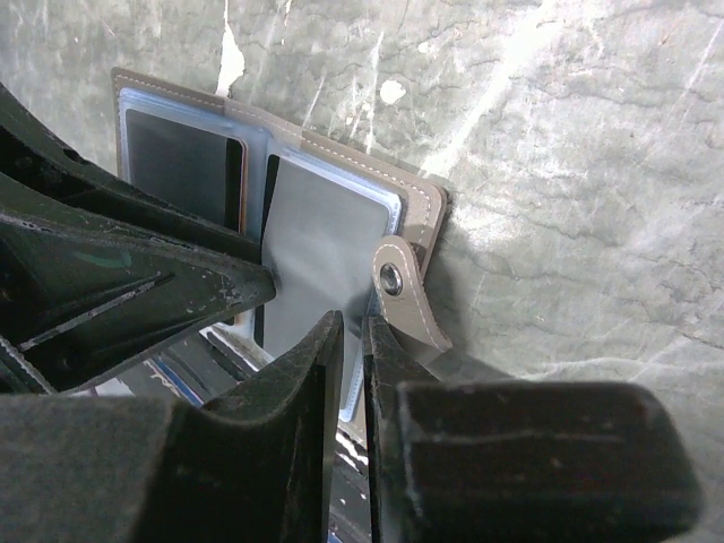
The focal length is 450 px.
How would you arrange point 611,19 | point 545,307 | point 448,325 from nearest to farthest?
point 611,19
point 545,307
point 448,325

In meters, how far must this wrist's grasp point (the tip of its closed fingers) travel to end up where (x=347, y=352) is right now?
0.017

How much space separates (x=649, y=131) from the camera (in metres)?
0.092

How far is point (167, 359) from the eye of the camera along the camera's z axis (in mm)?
281

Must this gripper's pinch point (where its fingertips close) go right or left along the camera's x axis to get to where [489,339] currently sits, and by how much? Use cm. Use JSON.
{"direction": "right", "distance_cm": 3.8}

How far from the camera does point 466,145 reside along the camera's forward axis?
0.119 metres

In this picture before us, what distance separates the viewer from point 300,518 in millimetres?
75

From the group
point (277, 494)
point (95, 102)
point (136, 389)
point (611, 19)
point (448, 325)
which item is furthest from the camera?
point (136, 389)

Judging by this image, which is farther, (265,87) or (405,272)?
(265,87)

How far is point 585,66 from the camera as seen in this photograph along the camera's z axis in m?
0.096

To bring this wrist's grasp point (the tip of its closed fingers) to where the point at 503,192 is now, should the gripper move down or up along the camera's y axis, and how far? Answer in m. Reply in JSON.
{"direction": "up", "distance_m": 0.036}

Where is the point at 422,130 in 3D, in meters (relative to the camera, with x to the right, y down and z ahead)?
(0.015, -0.039, 0.126)

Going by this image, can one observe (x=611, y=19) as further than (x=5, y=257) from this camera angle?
No

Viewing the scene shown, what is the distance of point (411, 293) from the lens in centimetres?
12.4

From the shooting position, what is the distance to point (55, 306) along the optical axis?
14.3cm

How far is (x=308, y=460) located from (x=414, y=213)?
73mm

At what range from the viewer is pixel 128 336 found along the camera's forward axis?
0.154 metres

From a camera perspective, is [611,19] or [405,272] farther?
[405,272]

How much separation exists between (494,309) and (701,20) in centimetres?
7.7

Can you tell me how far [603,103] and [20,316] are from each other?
17.2cm

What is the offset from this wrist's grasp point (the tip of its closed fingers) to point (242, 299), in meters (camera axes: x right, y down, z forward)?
(-0.043, -0.006, 0.012)

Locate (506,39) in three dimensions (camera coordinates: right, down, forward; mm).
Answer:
(32, -55, 106)

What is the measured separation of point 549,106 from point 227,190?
116mm

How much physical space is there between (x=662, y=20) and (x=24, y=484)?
0.117 m

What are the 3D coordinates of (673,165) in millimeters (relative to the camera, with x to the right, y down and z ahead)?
(62, -21, 91)

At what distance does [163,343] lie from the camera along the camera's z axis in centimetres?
15.6

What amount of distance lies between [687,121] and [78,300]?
0.173 meters
